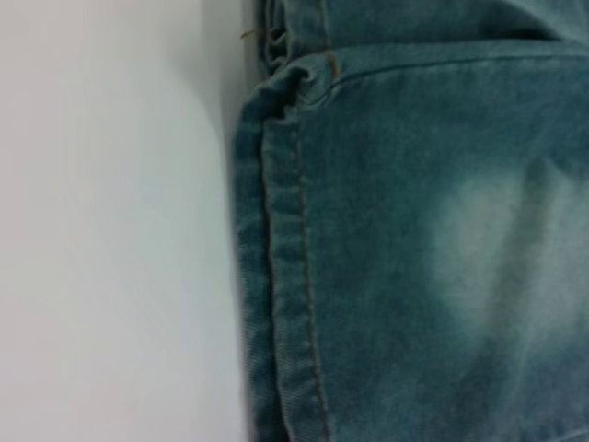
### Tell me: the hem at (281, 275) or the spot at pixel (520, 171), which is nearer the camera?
the hem at (281, 275)

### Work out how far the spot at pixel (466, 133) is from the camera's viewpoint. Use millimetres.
271 mm

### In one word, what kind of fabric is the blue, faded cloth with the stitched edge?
Denim

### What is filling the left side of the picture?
A plain, pale surface

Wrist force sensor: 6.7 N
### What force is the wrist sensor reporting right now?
The wrist force sensor reads 6.7 N.

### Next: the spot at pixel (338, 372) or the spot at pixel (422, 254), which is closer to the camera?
the spot at pixel (338, 372)

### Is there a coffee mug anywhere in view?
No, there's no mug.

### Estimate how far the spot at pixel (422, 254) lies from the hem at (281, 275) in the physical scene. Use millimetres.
76 mm

